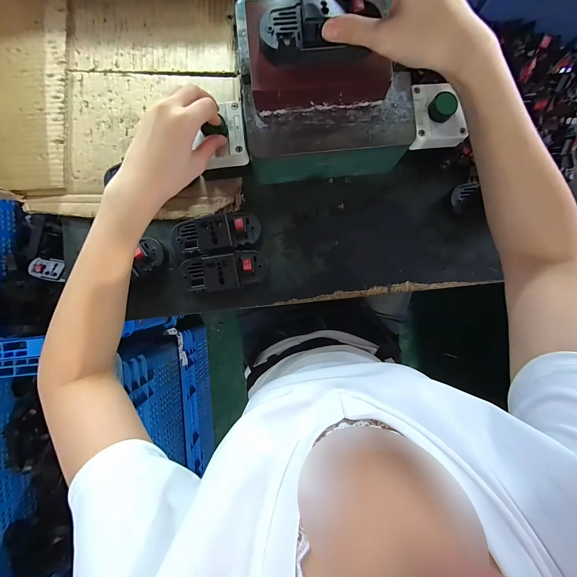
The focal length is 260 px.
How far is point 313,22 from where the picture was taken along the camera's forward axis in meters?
0.229

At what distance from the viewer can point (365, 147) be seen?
0.980 feet

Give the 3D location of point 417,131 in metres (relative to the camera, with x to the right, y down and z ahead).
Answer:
(0.151, -0.184, 0.304)

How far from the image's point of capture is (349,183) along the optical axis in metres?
0.359

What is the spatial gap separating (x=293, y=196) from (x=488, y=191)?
219 mm

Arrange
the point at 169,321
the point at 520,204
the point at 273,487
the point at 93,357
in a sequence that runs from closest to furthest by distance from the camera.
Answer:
the point at 273,487
the point at 520,204
the point at 93,357
the point at 169,321

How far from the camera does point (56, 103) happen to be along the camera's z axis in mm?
341

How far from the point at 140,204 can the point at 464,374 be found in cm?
104.5

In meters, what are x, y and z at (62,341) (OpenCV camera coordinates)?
(-0.222, 0.052, 0.255)

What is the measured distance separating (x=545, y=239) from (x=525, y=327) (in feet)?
0.275

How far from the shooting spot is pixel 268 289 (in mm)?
352

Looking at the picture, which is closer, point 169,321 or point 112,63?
point 112,63

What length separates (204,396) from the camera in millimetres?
971

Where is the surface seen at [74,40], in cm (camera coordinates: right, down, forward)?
(-28.7, -33.2, 34.7)

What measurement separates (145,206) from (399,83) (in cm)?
31.2

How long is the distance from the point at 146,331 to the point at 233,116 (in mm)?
660

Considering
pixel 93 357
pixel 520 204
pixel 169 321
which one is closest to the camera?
pixel 520 204

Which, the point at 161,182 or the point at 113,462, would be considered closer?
the point at 113,462

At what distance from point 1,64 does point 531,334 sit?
27.55 inches

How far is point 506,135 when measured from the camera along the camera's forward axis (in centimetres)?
21.2

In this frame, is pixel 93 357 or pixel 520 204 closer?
pixel 520 204

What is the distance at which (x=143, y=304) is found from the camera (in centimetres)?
34.0

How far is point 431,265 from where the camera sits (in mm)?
358
